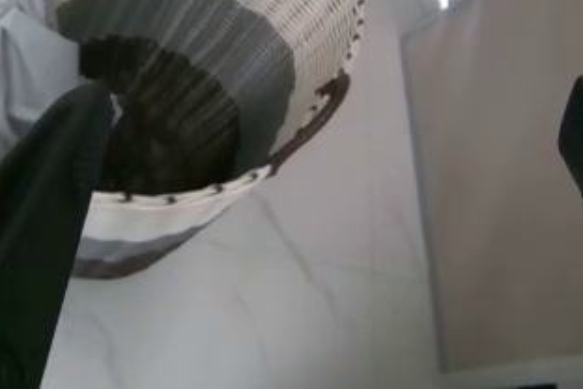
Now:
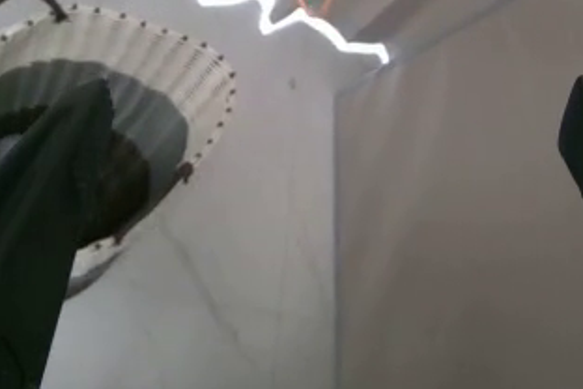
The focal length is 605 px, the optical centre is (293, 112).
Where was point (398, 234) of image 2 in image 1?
[499, 179]
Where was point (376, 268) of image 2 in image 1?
[474, 217]
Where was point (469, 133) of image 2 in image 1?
[578, 61]
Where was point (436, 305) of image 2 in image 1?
[558, 251]
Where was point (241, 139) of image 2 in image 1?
hidden
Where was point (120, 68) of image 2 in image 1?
out of view
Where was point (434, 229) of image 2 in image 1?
[545, 168]
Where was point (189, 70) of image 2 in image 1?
out of view
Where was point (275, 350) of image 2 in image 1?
[372, 313]
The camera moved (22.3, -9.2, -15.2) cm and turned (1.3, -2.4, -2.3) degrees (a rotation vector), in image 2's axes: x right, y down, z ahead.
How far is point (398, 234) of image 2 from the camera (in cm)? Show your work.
In image 1: (499, 179)
Lens distortion: small
Corrected for the turn = (499, 179) rotated by (-1.3, 2.4, 2.3) degrees = (525, 203)
Disparity in x = 525 - 398 = 127 px
Pixels from centre = 525 - 293 = 232 px
Depth = (focal length * move right - pixels from centre * move ahead) / disparity = (605 * 22.3 - 232 * (-15.2)) / 127 = (13491.5 - (-3526.4)) / 127 = 17017.9 / 127 = 134.0 cm
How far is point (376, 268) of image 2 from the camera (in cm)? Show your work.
In image 1: (474, 217)
Lens distortion: small
Corrected for the turn = (474, 217) rotated by (-1.3, 2.4, 2.3) degrees = (498, 241)
Disparity in x = 498 - 376 = 122 px
Pixels from centre = 498 - 293 = 205 px
Depth = (focal length * move right - pixels from centre * move ahead) / disparity = (605 * 22.3 - 205 * (-15.2)) / 122 = (13491.5 - (-3116)) / 122 = 16607.5 / 122 = 136.1 cm
